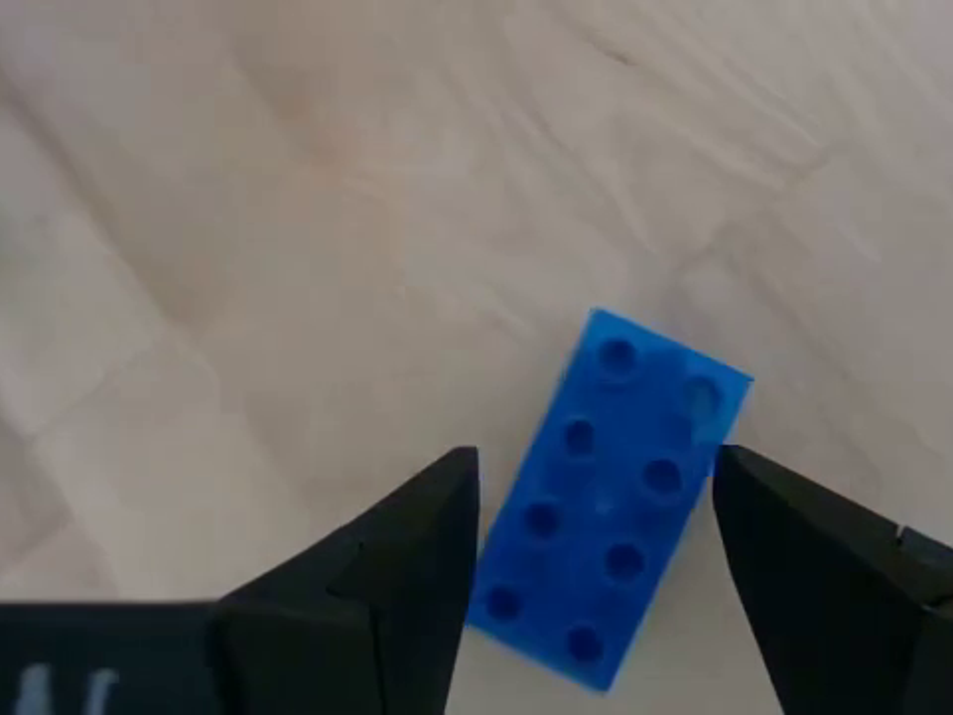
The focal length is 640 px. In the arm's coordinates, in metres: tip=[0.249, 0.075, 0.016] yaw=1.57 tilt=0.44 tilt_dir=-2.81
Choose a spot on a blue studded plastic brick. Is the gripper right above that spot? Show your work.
Blue studded plastic brick: pixel (636, 428)
Spot straight below the gripper: (599, 465)
Offset right in the picture: about 0.006 m
Offset up in the picture: about 0.006 m
Picture right, in the arm's axes = (cos(yaw), sin(yaw)) = (cos(1.57), sin(1.57)) = (0.001, 1.000)
Picture up, in the arm's axes = (-sin(yaw), cos(yaw)) = (-1.000, 0.001)
Move = offset right * picture right + offset up * picture up = 0.006 * (0.001, 1.000) + 0.006 * (-1.000, 0.001) = (-0.006, 0.006) m
Goal = tip + move = (0.249, 0.075) + (-0.006, 0.006) = (0.243, 0.081) m
Distance to move = sqrt((-0.006)^2 + 0.006^2) = 0.008 m
Lined up (within 0.02 m)? 0.008 < 0.02, so yes
